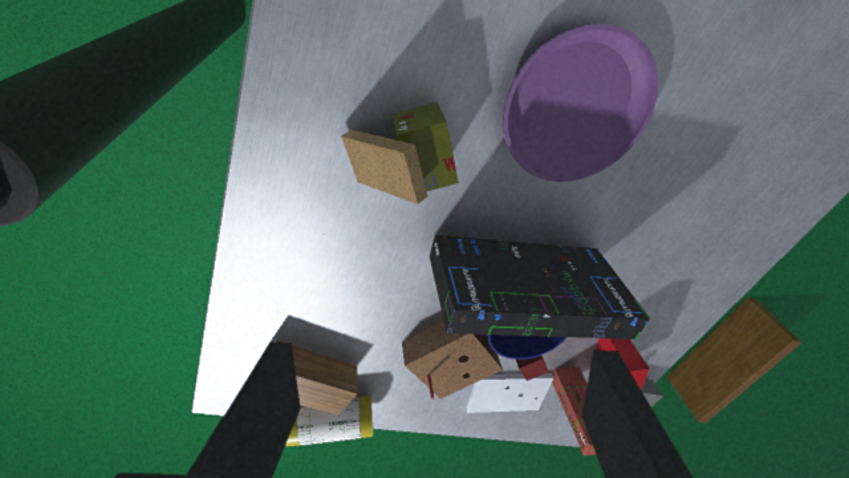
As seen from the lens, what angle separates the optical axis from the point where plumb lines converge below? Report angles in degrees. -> approx. 36 deg
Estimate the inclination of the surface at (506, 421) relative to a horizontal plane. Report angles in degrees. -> approx. 0 deg
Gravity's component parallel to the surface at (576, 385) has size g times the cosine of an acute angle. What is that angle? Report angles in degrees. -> approx. 0 deg
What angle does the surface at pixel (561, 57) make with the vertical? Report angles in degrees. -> approx. 90 deg
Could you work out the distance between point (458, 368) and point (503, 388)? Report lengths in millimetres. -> approx. 118 mm
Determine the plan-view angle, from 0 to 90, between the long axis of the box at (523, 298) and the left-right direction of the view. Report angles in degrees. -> approx. 11 deg
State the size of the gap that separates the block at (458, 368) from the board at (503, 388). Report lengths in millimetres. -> approx. 35 mm
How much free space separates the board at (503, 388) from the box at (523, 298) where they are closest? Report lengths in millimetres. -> approx. 186 mm
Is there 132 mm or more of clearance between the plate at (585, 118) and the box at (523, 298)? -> nope
